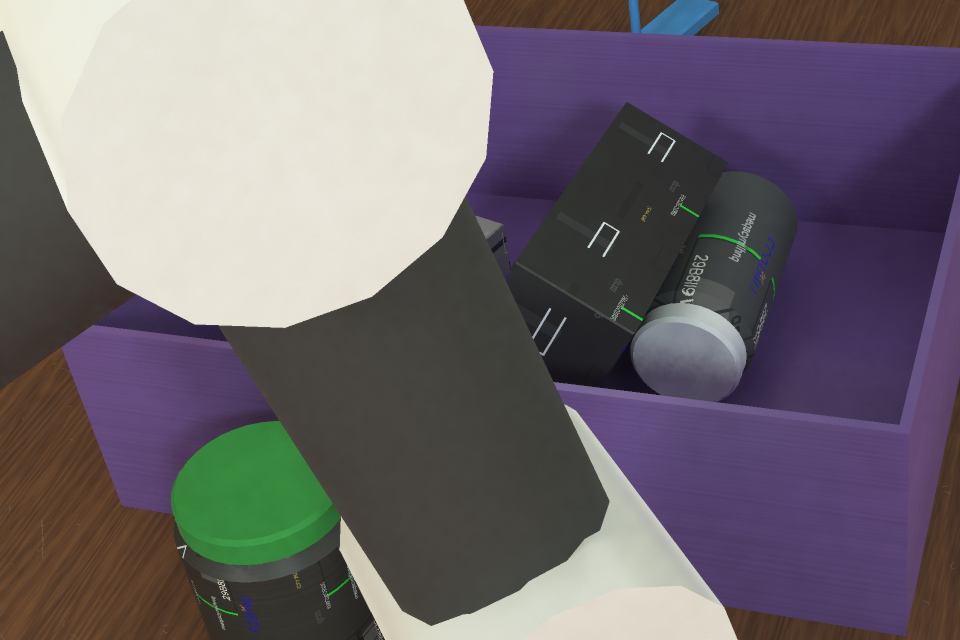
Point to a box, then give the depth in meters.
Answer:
(610, 244), 0.791 meters

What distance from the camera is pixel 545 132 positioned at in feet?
3.29

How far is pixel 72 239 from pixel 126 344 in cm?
37.7

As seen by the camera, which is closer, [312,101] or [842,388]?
[312,101]

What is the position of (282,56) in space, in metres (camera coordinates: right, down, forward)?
(-0.043, -0.057, 0.365)

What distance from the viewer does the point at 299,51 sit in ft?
1.20

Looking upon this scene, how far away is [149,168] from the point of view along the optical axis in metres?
0.37

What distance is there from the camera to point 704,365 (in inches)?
33.19

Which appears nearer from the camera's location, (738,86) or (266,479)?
(266,479)

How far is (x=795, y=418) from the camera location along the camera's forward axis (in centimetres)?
67.9

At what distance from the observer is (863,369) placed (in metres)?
0.87

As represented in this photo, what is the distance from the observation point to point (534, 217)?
1022 millimetres

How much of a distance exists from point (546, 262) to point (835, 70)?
0.806 feet

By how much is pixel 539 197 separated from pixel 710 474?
0.36 metres

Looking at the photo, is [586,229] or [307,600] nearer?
[307,600]

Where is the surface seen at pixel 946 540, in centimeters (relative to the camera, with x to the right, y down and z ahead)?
(21.5, 10.2, 77.6)

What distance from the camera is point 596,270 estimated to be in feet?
2.53

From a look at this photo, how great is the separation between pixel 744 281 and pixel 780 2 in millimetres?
402
